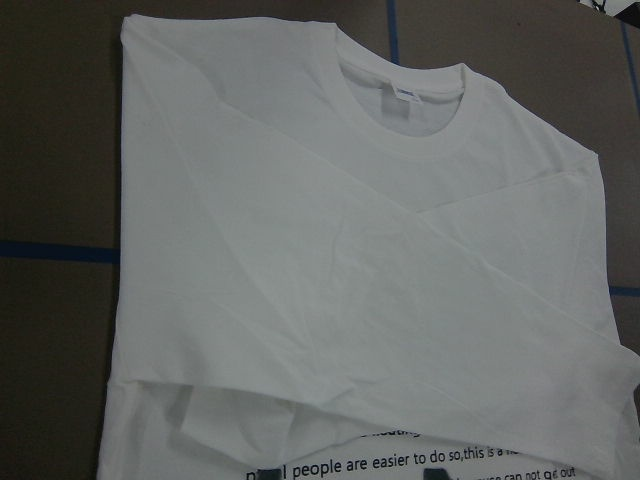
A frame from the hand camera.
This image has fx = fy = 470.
**Tell me the distance between the spot at (128, 258) and the spot at (317, 291).
a) 3 inches
b) 5 inches**
b

**Compared with the spot at (412, 289), is the spot at (437, 82) farther from the camera?
a) Yes
b) No**
a

**Which is nearer to the camera, would you say: the spot at (606, 171) or the spot at (143, 410)?
a) the spot at (143, 410)
b) the spot at (606, 171)**
a

